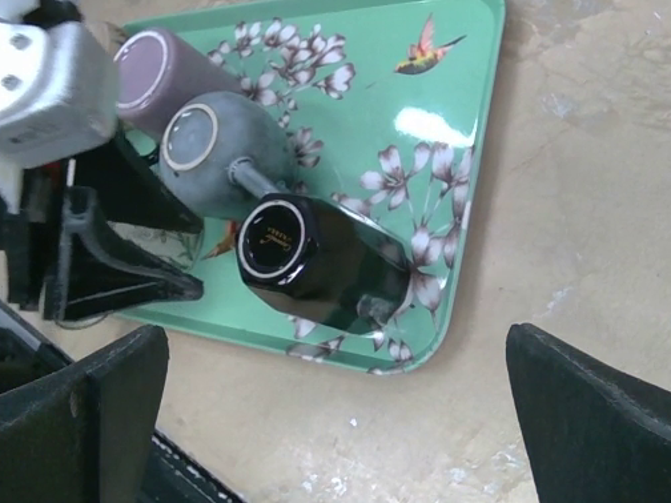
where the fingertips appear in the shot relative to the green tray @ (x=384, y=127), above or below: below
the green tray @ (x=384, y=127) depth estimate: 0.450 meters
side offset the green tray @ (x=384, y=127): right: 0.034 meters
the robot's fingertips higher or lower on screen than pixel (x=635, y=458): higher
